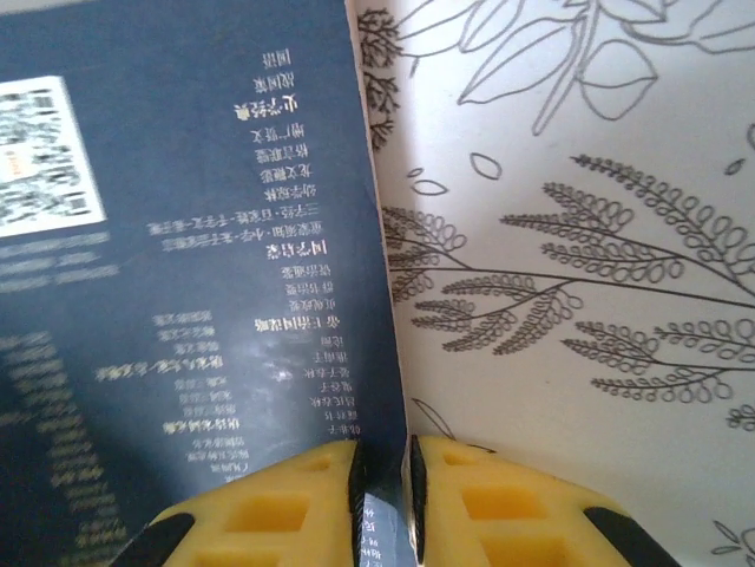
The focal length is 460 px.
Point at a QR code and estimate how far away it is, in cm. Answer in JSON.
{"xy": [47, 160], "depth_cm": 8.2}
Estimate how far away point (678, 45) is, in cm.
5.7
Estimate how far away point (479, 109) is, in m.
0.070
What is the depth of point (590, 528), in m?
0.057
